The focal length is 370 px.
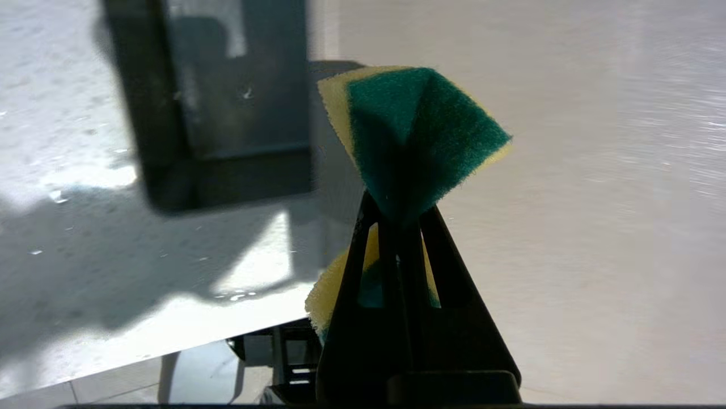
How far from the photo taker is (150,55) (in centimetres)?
23.2

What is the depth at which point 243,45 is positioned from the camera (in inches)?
9.98

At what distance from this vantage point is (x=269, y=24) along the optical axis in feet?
0.829

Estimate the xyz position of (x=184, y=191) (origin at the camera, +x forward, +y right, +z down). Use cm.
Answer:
(25.4, -12.4, -1.3)

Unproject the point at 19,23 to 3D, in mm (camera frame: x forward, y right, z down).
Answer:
(202, -188, -102)

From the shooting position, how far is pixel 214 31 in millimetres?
245

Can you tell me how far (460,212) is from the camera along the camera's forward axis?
30.1 centimetres

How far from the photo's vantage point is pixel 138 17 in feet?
0.728

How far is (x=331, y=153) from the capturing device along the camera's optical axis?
0.931ft

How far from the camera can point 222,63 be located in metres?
0.256
